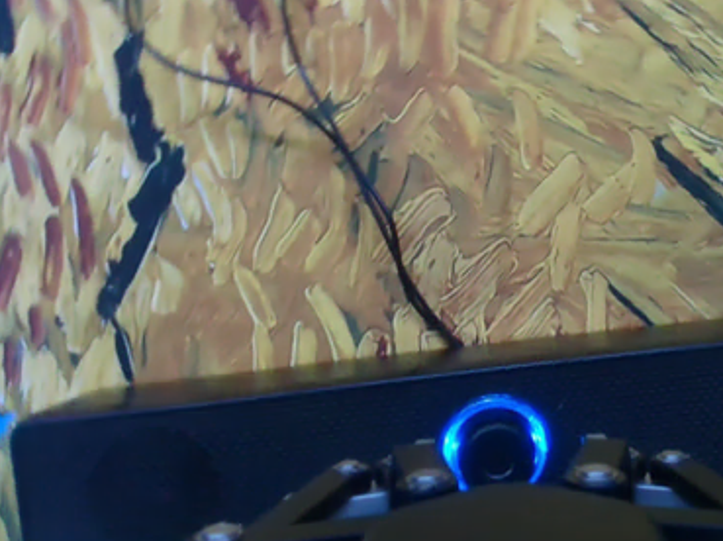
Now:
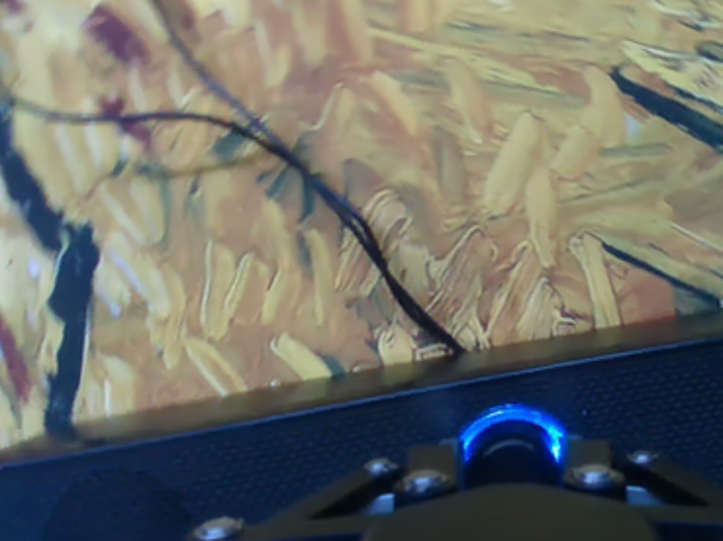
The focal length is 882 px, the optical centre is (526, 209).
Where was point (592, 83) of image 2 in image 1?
[635, 144]
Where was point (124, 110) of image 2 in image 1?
[237, 63]
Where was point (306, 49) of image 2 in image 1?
[402, 53]
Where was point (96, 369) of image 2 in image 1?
[153, 268]
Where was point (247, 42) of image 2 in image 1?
[356, 34]
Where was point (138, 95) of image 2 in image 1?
[252, 53]
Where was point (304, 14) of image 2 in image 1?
[407, 23]
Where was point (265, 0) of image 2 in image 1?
[378, 4]
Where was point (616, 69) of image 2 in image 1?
[658, 138]
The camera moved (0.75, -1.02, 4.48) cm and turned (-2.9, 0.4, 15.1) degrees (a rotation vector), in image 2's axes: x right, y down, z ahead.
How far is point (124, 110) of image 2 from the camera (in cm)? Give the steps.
Match in image 1: (237, 63)
Lens distortion: small
Corrected for the turn = (237, 63) rotated by (2.9, -0.4, -15.1) degrees = (194, 99)
Shift in x = 194 - 124 = 70 px
Pixels from centre = 194 - 526 = -332 px
Depth = (focal length × move right - pixels from centre × move ahead) / shift = (882 × 0.75 - (-332) × 4.48) / 70 = (661.5 - (-1487.36)) / 70 = 2148.86 / 70 = 30.7 cm
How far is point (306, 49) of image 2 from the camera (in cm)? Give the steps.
Match in image 1: (402, 53)
Lens distortion: small
Corrected for the turn = (402, 53) rotated by (2.9, -0.4, -15.1) degrees = (352, 46)
Shift in x = 352 - 306 = 46 px
Pixels from centre = 352 - 526 = -174 px
Depth = (focal length × move right - pixels from centre × move ahead) / shift = (882 × 0.75 - (-174) × 4.48) / 46 = (661.5 - (-779.52)) / 46 = 1441.02 / 46 = 31.3 cm
